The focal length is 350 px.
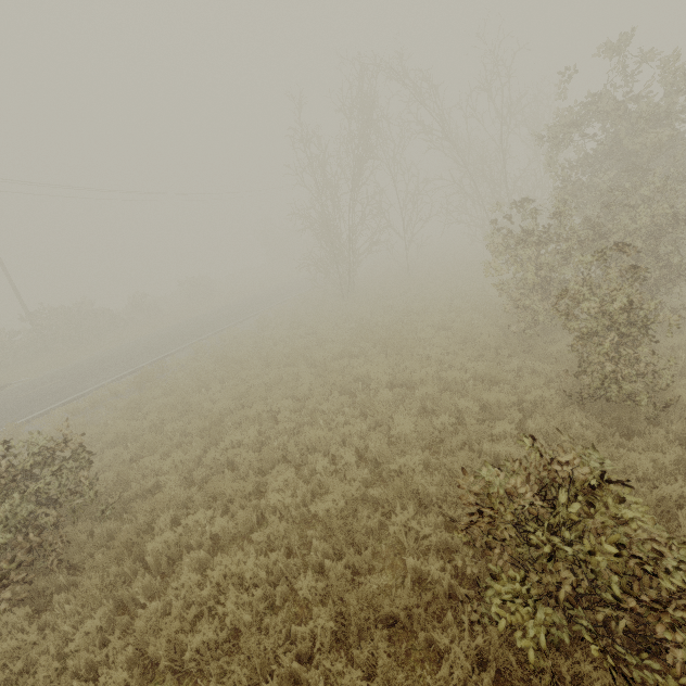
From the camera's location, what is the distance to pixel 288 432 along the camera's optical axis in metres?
8.47

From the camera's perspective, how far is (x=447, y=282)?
2027cm

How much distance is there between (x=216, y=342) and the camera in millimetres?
19034

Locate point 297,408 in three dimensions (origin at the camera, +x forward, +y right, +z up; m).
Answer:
(9.99, -1.30, -1.89)

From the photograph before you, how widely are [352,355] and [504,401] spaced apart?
631 cm

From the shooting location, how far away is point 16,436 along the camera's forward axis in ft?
37.6

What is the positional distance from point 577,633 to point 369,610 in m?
2.13

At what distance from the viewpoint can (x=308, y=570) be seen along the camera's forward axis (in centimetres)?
502

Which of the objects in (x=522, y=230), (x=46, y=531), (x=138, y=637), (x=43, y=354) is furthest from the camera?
(x=43, y=354)

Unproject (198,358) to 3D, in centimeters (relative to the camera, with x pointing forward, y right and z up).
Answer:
(1561, -651, -71)

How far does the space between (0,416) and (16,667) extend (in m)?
13.7

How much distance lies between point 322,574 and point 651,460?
5.31 metres

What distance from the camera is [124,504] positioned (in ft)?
24.3

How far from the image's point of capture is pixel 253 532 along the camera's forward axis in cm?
612

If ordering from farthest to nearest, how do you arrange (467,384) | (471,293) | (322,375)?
1. (471,293)
2. (322,375)
3. (467,384)

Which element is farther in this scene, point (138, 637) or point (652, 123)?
point (652, 123)

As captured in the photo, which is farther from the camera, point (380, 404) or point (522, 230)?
point (522, 230)

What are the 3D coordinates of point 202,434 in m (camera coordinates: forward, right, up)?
(9.35, -3.78, -2.46)

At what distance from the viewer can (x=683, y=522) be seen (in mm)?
4531

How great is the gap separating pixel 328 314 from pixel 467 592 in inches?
592

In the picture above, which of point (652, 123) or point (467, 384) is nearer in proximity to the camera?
point (467, 384)
